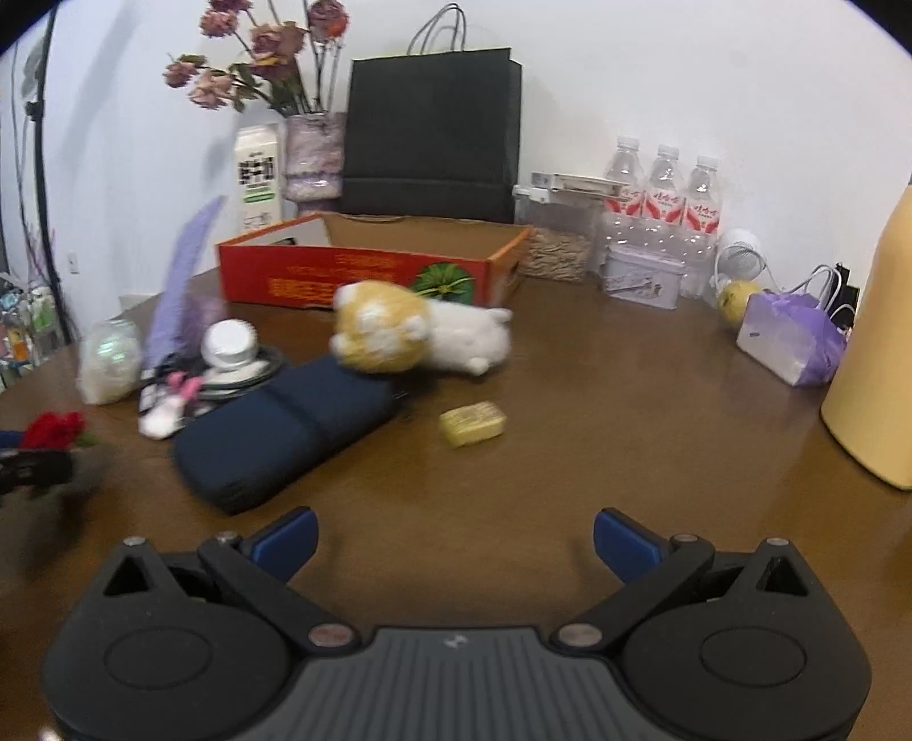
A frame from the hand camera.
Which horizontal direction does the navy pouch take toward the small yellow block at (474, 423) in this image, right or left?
right
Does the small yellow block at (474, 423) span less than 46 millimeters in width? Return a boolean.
true
